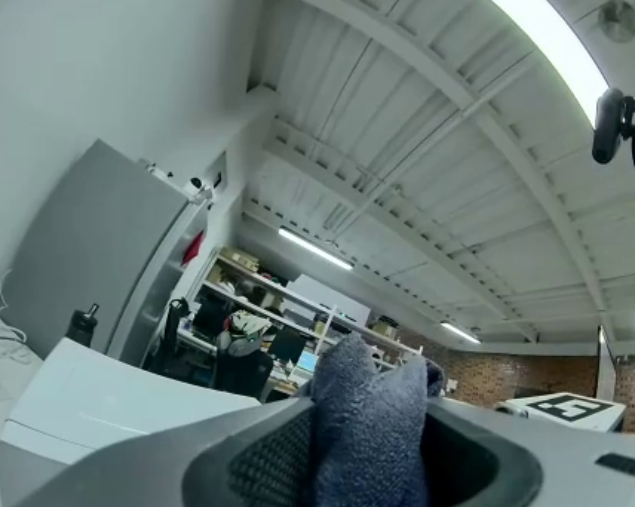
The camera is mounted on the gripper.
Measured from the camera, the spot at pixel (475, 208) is 183.5 cm away.
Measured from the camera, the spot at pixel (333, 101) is 174.2 cm away.
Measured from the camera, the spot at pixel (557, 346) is 242.3 cm away.
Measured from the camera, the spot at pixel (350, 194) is 242.8 cm away.
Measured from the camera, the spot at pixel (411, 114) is 151.2 cm away.
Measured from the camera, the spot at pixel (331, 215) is 316.5 cm away.
